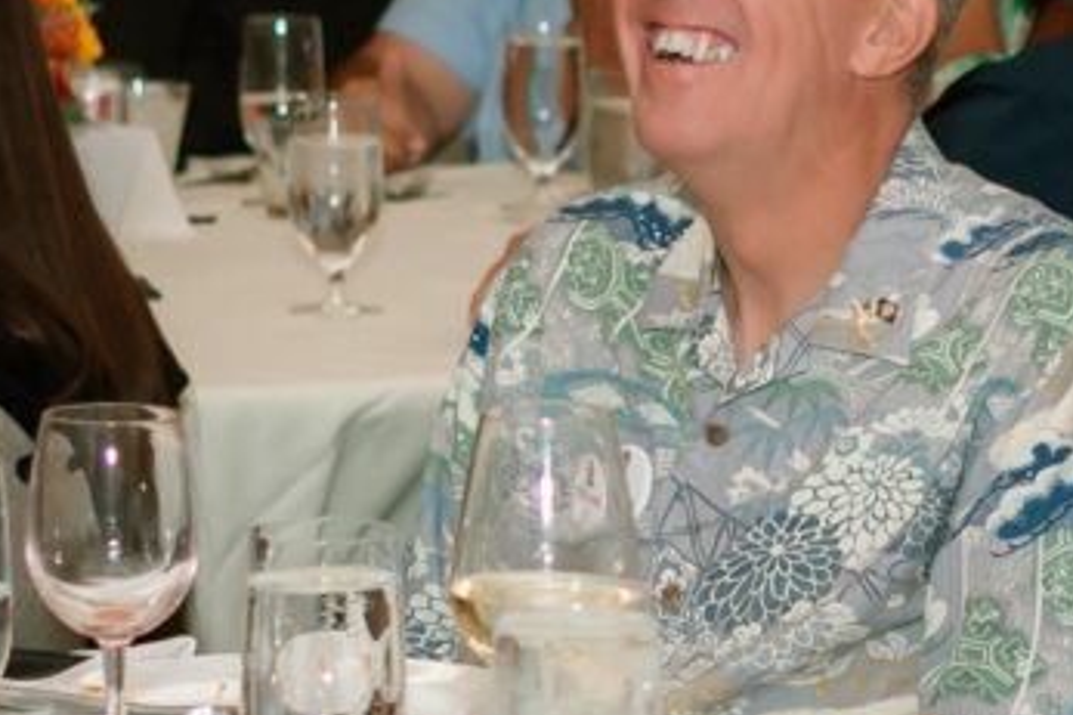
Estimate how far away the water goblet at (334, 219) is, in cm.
407.8
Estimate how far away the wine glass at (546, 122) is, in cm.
477.3
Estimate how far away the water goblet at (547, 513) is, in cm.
223.6
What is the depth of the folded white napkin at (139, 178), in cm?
475.4
